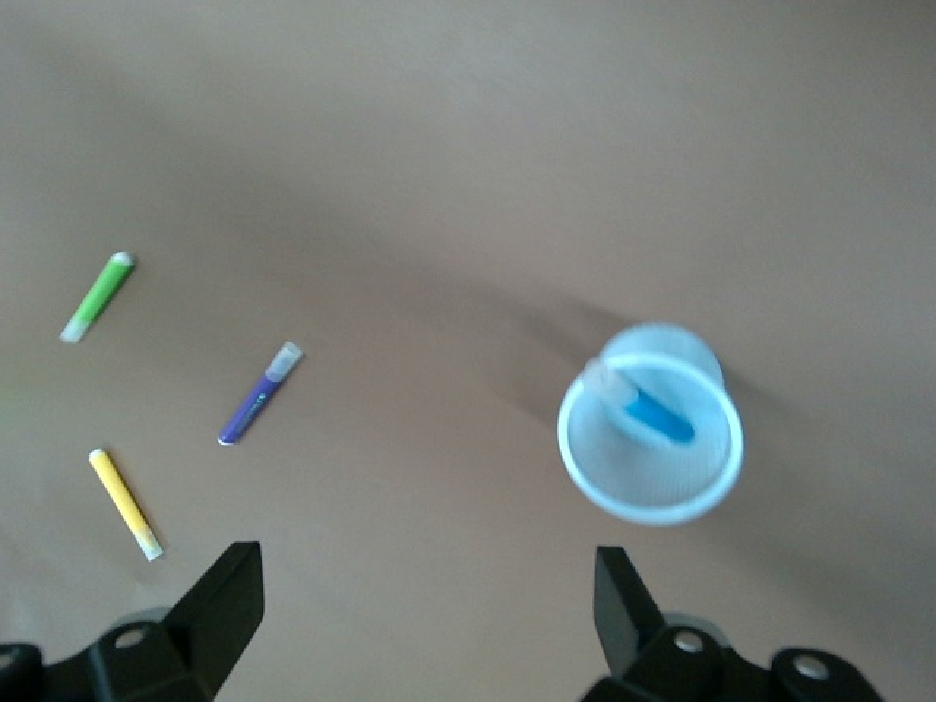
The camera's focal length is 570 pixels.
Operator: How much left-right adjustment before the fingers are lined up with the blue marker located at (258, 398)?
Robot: Left 17.2 cm
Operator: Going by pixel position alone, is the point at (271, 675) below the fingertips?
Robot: Yes
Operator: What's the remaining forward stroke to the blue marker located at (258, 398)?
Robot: 33.0 cm
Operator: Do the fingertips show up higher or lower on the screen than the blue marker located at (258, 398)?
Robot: Lower
